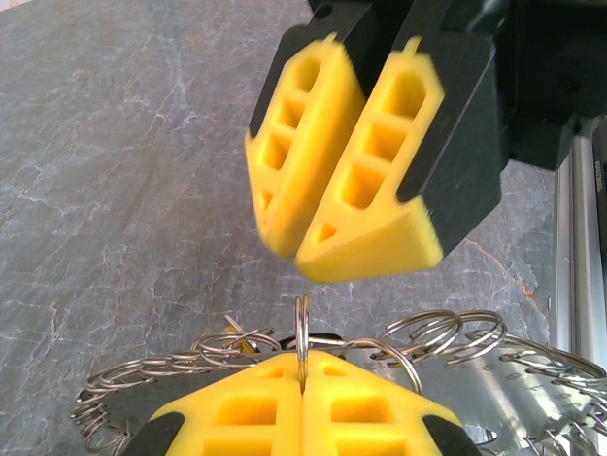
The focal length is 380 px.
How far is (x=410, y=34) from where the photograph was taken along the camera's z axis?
0.09 metres

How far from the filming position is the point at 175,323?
9.05 inches

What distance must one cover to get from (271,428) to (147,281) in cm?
21.0

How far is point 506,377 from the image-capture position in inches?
4.52

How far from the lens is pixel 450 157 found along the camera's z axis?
3.41 inches

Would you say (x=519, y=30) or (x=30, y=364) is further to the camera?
(x=30, y=364)

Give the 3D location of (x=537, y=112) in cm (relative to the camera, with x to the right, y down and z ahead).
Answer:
(7.0, -3.4, 11.4)

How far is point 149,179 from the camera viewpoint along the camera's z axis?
1.018 feet

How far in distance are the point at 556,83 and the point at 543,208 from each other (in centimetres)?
24.9

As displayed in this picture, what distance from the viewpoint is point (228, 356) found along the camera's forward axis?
4.23 inches

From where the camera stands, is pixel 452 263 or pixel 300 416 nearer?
pixel 300 416

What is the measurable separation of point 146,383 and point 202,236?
0.17 metres

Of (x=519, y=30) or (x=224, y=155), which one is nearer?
(x=519, y=30)

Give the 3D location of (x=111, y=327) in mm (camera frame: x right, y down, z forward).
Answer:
(-115, 59, 225)

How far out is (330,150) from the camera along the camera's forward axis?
0.389ft

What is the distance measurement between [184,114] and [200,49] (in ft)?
0.47

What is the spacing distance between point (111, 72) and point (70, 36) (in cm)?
11.8

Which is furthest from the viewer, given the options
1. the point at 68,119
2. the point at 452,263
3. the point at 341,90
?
the point at 68,119

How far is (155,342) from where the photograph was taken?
0.22 m

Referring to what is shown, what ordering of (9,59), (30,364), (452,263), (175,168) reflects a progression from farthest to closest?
1. (9,59)
2. (175,168)
3. (452,263)
4. (30,364)

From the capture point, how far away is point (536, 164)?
12.8cm

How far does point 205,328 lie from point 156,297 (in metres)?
0.04

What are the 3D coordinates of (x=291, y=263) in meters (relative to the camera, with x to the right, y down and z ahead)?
(-0.008, 0.024, 0.264)
